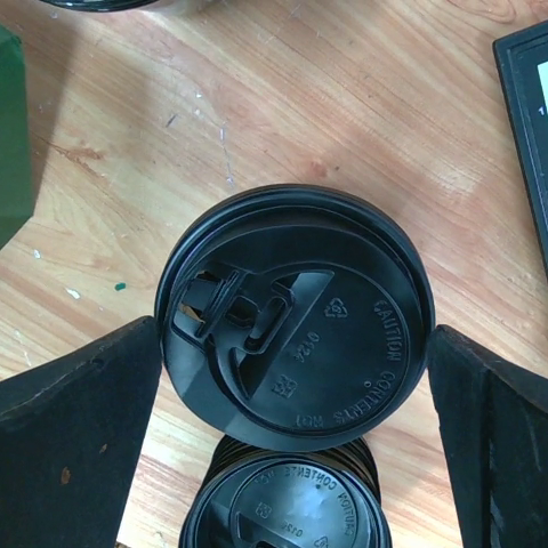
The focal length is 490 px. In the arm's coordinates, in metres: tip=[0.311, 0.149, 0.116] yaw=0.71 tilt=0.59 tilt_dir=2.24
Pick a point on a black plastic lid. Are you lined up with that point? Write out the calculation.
Black plastic lid: pixel (295, 308)
Going straight down, the gripper lands at: (292, 330)
Error right in the image ~ 0.001 m
Error up in the image ~ 0.011 m
Image right, in the arm's axes = (cos(yaw), sin(yaw)) = (cos(0.71), sin(0.71)) = (0.758, 0.652)
Image up, in the arm's axes = (-sin(yaw), cos(yaw)) = (-0.652, 0.758)
Move = error right * image right + error up * image up = 0.001 * (0.758, 0.652) + 0.011 * (-0.652, 0.758) = (-0.006, 0.009) m
New position = tip + move = (0.311, 0.149) + (-0.006, 0.009) = (0.305, 0.158) m
Distance to move = sqrt((-0.006)**2 + 0.009**2) = 0.011 m
Lined up (within 0.02 m)? 0.011 < 0.02, so yes
